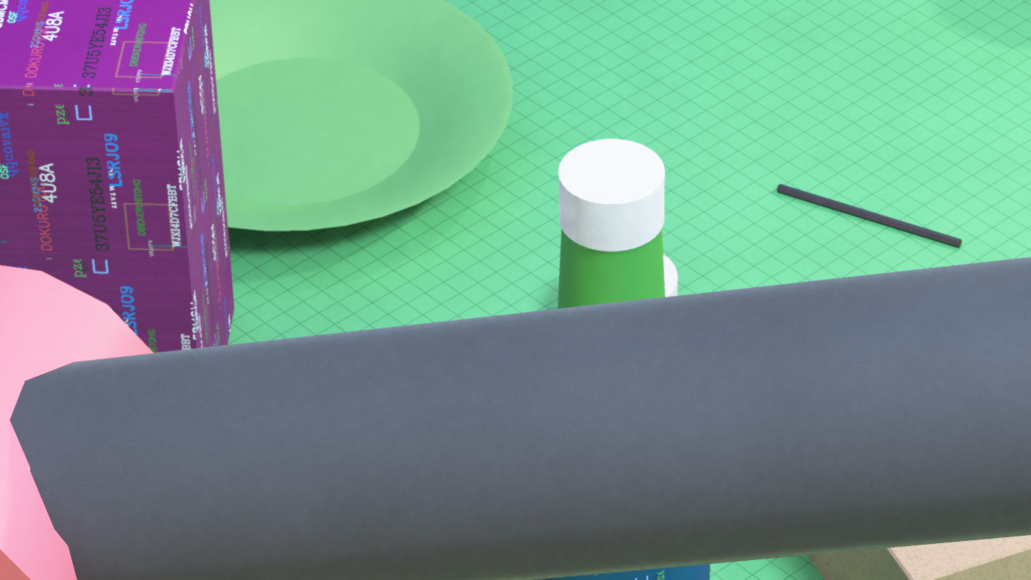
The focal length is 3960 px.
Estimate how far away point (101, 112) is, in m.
1.279
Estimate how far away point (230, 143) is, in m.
1.507
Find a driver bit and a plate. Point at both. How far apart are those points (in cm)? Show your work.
Driver bit: pixel (869, 216), depth ~ 146.8 cm
Plate: pixel (350, 107), depth ~ 152.3 cm
Offset across the image ~ 20.0 cm
Depth offset = 152.3 - 146.8 = 5.5 cm
Total distance = sqrt(offset across the image**2 + depth offset**2) = sqrt(20.0**2 + 5.5**2) = 20.7 cm
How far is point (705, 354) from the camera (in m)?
0.818
